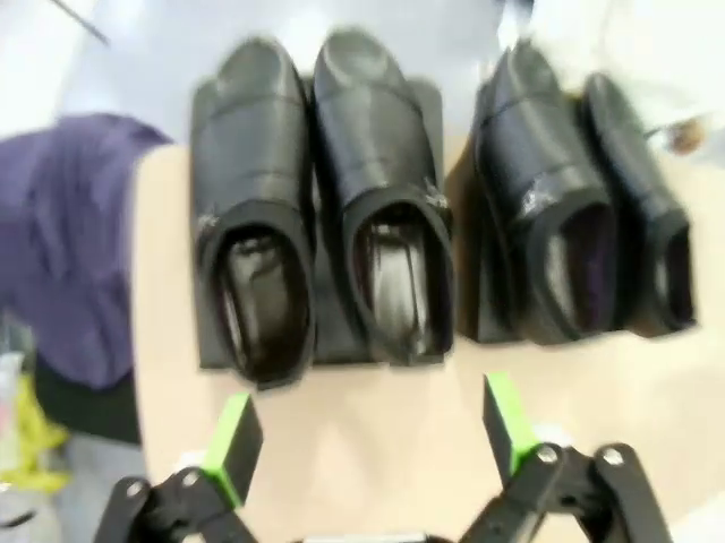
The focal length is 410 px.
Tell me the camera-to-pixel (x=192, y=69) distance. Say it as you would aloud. one hundred forty centimetres
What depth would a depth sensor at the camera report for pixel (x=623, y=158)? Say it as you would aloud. thirty-one centimetres
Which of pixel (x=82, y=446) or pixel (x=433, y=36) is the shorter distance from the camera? pixel (x=82, y=446)
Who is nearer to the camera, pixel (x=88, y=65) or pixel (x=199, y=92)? pixel (x=199, y=92)
